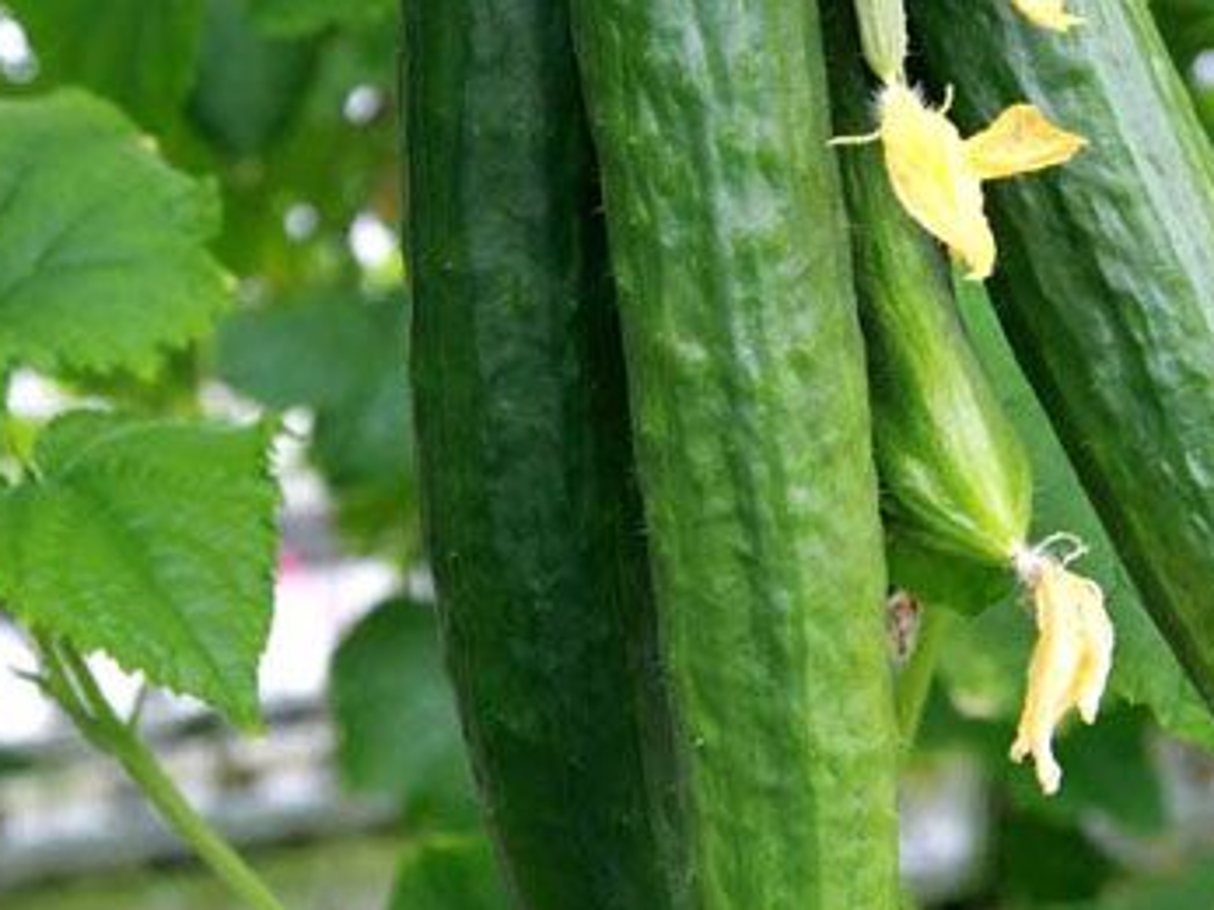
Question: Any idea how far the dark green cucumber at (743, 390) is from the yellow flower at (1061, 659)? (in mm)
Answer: 57 mm

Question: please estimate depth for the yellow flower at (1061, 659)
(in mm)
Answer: Around 585 mm.

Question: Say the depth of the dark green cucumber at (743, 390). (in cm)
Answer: I'd say 58.6 cm.

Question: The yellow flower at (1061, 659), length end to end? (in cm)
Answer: It's about 3.1 cm long.

